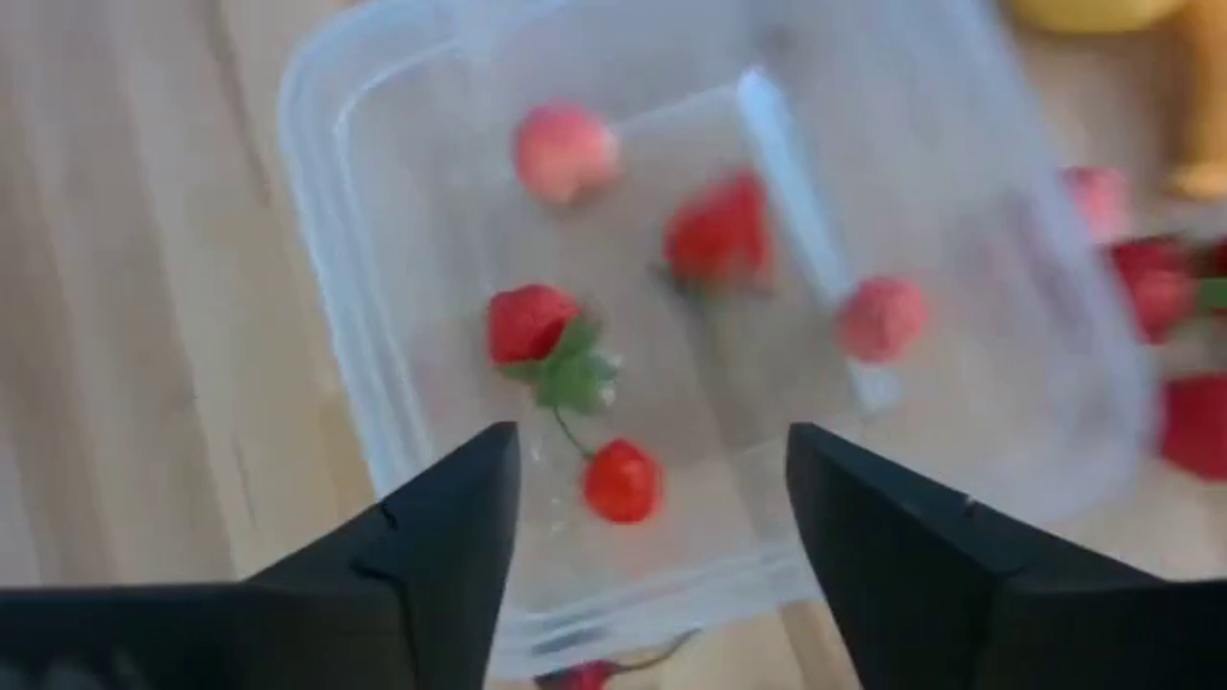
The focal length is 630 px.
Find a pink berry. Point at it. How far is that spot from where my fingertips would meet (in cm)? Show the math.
Where the fingertips would meet: pixel (671, 451), depth ~ 10.9 cm
Pink berry: pixel (564, 137), depth ~ 19.2 cm
Forward = object depth - fingertip depth = 19.2 - 10.9 = 8.3 cm
Right of the fingertips ~ -2.5 cm
Down from the fingertips ~ -8.3 cm
Total distance = sqrt(forward**2 + right**2 + down**2) = sqrt(8.3**2 + (-2.5)**2 + (-8.3)**2) = 12.0 cm
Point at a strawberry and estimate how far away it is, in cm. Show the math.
Pixel: (1195, 393)
Edge pixels: (1194, 376), (1194, 472)
Size in pixels = 472 - 376 = 96 px
Actual size ~ 2.7 cm
Distance from the camera = focal length * actual size / size in pixels = 630 * 2.7 / 96 = 17.7 cm
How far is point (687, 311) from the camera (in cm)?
21.1
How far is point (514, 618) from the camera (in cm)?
20.7
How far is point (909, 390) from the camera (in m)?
0.201
